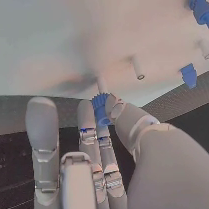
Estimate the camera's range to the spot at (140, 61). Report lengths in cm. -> Roughly 13.9 cm.
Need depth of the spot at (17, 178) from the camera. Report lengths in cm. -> 53.5 cm.
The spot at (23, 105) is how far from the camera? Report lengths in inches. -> Around 5.4 in.
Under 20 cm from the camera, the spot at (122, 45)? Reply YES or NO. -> YES
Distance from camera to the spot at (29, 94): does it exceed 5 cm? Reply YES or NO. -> YES
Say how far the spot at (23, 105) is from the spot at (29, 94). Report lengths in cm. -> 1.9 cm or so.
